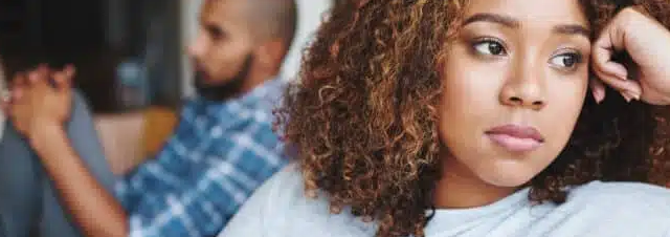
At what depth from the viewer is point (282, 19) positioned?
6.53 ft

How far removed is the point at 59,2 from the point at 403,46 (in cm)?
489

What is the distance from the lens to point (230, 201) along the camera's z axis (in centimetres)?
163

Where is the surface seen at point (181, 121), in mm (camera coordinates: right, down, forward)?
(-327, 6, 1938)

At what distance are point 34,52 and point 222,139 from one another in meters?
4.05

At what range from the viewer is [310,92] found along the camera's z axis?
114cm

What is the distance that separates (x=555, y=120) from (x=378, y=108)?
0.65 feet

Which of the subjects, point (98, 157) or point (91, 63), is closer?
point (98, 157)

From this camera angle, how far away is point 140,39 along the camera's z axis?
4.94 metres

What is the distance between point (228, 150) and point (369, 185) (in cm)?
65

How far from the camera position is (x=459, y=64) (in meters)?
0.98

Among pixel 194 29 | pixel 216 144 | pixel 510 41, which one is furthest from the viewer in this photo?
pixel 194 29

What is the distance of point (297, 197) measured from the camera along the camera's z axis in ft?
3.80

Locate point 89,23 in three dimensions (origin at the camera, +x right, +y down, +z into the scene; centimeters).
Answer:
(-145, -56, 540)

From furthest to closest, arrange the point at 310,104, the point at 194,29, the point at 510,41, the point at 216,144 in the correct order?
1. the point at 194,29
2. the point at 216,144
3. the point at 310,104
4. the point at 510,41

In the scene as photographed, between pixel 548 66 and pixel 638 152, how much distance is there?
8.8 inches

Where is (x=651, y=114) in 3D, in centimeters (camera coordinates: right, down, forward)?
(38, 0, 108)

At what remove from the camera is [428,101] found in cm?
99

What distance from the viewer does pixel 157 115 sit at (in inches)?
114

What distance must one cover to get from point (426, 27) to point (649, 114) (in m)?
0.31

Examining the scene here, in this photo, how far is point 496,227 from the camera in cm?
103

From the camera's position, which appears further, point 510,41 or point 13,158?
point 13,158

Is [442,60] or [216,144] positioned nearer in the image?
[442,60]
